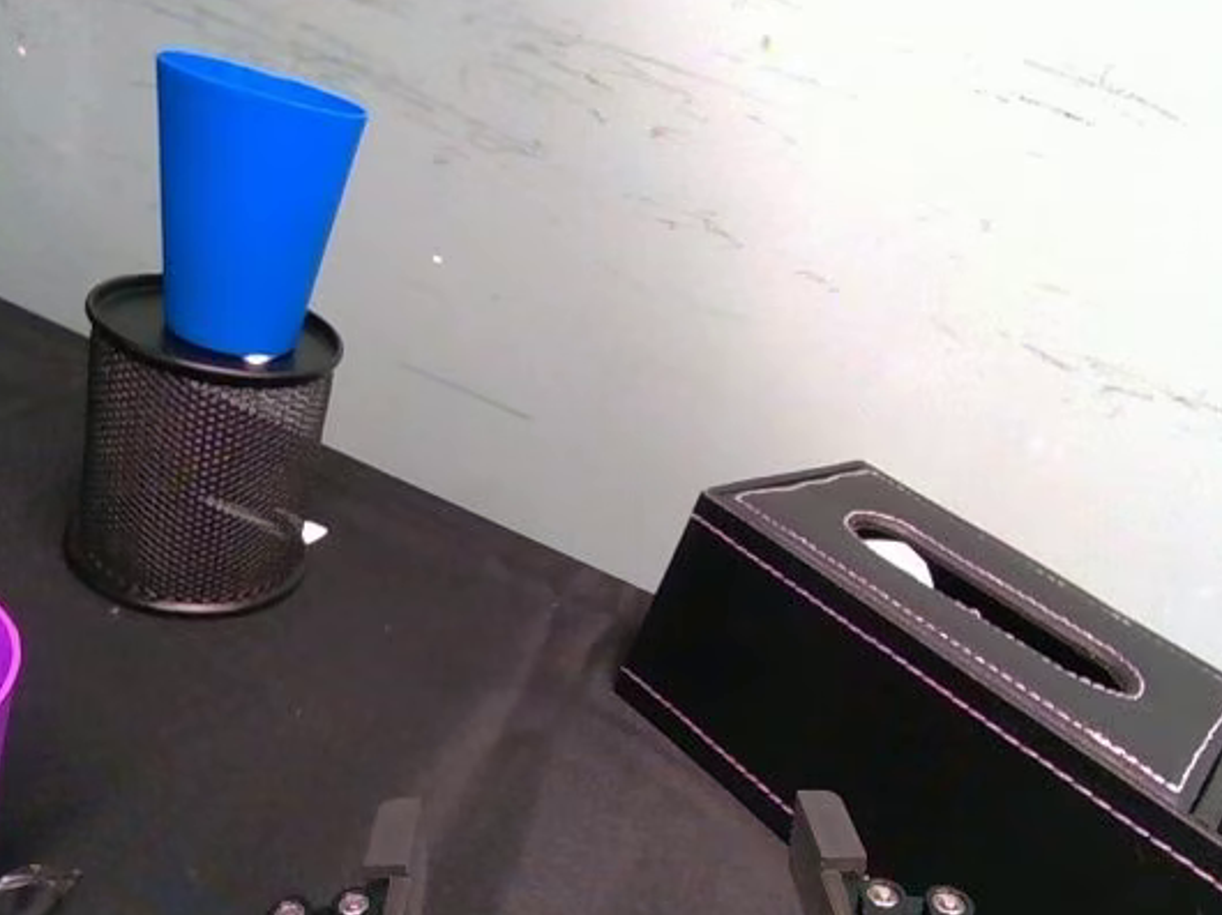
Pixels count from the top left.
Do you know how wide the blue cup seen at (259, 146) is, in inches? 2.0 in.
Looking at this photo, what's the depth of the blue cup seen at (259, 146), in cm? 26.2 cm.
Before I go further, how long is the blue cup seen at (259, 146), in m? 0.093 m.
